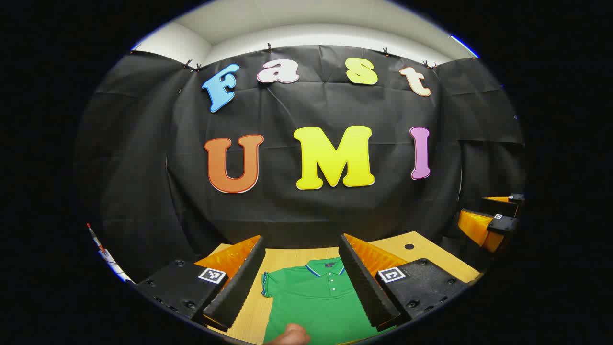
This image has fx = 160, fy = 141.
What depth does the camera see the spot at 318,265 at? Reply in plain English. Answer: Relative to the camera, the spot at 318,265 sits at a depth of 20.7 in.
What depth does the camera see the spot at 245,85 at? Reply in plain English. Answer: Relative to the camera, the spot at 245,85 sits at a depth of 25.5 in.
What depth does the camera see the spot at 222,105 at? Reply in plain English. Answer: Relative to the camera, the spot at 222,105 sits at a depth of 25.2 in.
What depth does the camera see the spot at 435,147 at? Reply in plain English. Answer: Relative to the camera, the spot at 435,147 sits at a depth of 22.4 in.
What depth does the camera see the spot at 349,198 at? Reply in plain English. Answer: Relative to the camera, the spot at 349,198 sits at a depth of 25.5 in.
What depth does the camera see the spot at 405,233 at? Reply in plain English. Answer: Relative to the camera, the spot at 405,233 sits at a depth of 25.1 in.
